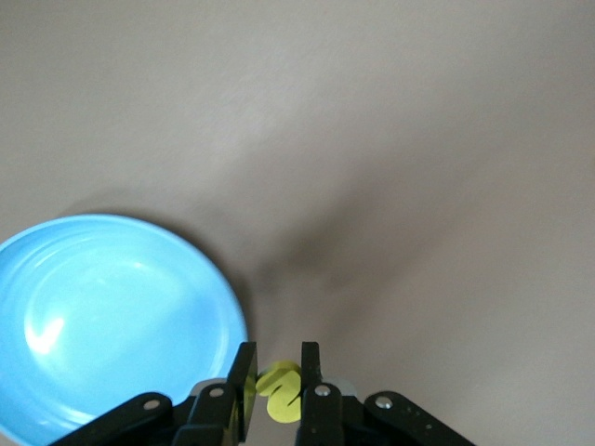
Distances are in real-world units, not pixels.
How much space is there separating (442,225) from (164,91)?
230 mm

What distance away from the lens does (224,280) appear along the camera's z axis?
25.4cm

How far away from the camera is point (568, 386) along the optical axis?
32.6 cm

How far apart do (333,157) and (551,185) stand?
18.0 centimetres

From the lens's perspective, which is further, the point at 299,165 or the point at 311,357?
the point at 299,165

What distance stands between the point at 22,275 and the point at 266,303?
0.174 meters

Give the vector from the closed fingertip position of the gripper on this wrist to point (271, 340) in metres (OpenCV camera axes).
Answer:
(-0.013, 0.029, 0.125)

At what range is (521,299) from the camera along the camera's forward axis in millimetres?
305

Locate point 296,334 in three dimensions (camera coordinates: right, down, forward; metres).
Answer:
(-0.003, 0.087, 0.291)

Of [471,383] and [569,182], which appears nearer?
[569,182]

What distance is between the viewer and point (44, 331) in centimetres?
26.5

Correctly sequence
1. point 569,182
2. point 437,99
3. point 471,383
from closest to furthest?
point 437,99 → point 569,182 → point 471,383

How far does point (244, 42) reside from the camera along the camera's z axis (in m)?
0.246

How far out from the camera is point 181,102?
250 millimetres

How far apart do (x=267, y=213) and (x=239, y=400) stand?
0.161 m

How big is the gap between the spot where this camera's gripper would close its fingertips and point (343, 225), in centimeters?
13.7

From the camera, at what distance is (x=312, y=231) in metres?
0.276

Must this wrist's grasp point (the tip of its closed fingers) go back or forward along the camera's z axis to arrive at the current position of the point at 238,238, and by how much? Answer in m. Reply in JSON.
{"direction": "forward", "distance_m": 0.107}

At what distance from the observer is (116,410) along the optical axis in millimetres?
106

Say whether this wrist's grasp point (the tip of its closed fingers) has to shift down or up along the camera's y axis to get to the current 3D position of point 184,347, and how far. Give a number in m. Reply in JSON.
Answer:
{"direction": "down", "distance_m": 0.031}

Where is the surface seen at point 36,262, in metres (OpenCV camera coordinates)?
(-0.185, 0.025, 0.251)

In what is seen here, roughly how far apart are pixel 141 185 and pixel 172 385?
15.7cm

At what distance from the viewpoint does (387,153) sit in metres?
0.270

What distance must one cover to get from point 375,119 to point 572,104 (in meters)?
0.157

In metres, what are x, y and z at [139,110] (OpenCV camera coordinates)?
(-0.111, -0.081, 0.248)

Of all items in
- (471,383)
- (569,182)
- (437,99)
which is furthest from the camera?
(471,383)

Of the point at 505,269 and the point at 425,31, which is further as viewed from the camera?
the point at 505,269
